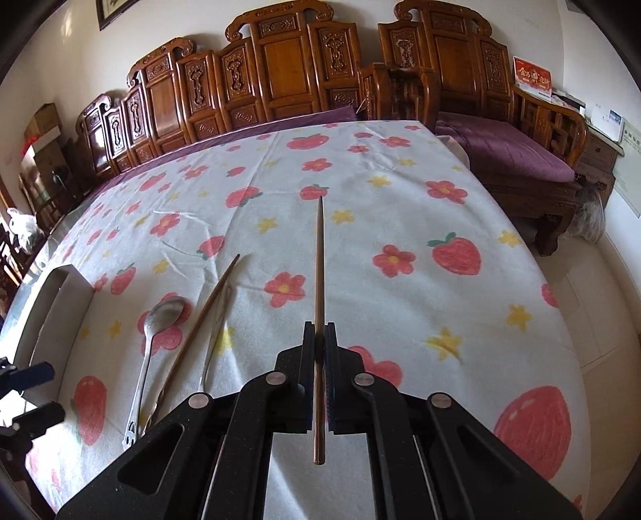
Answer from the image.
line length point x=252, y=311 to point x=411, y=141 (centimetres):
38.3
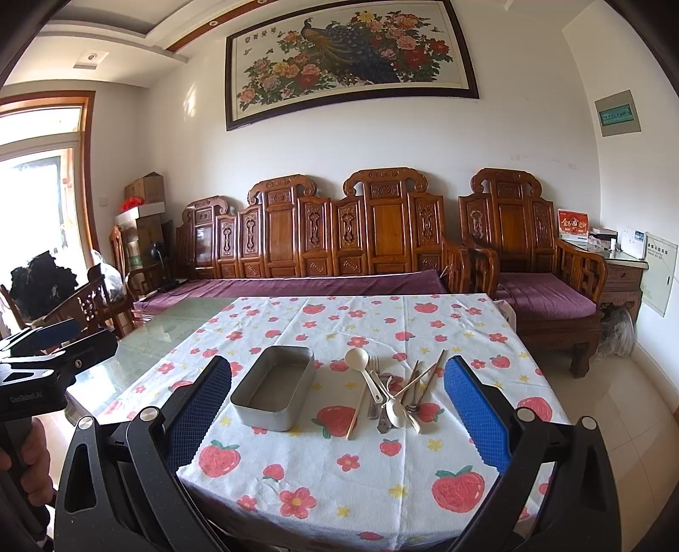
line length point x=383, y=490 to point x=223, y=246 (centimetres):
191.1
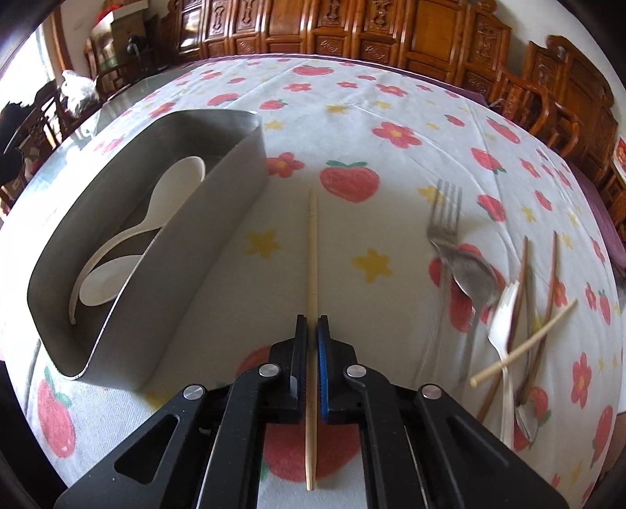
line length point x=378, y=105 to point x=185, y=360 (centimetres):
35.2
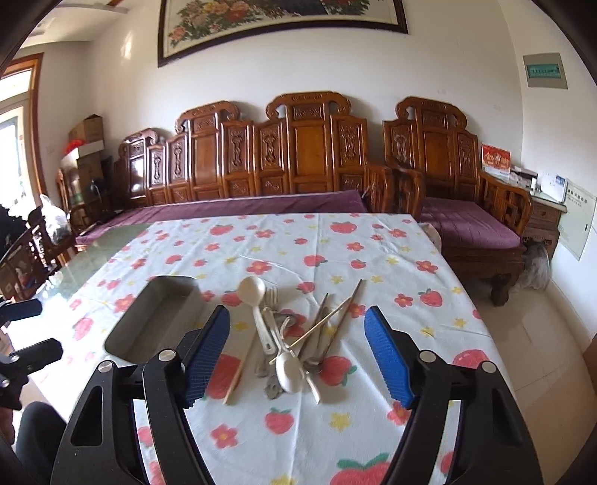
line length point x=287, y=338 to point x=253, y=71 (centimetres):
155.6
